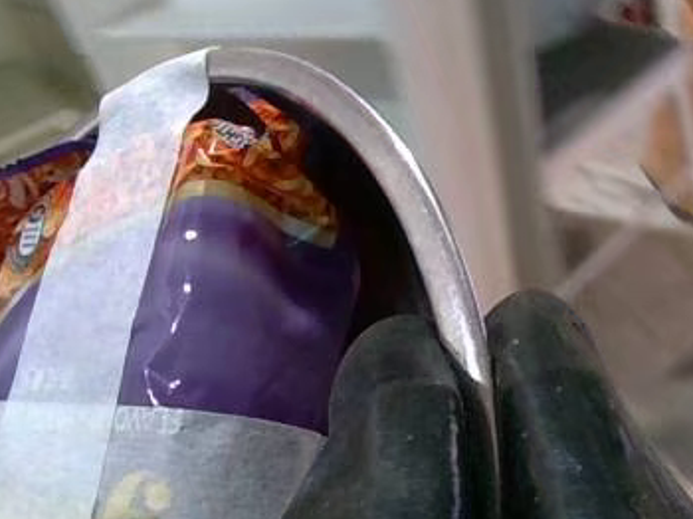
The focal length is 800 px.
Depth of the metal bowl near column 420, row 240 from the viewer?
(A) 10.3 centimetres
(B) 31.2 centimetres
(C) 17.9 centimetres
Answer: A
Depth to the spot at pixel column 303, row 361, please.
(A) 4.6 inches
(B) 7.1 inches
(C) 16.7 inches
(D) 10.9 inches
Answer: A
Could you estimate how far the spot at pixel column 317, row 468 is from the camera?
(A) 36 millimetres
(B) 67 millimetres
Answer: B
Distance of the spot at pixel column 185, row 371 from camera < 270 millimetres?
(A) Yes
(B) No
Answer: A
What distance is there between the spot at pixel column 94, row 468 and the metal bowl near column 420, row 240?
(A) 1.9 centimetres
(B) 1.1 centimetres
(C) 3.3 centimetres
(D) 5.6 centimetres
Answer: D
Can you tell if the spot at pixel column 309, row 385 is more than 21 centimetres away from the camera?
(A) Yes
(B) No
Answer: B
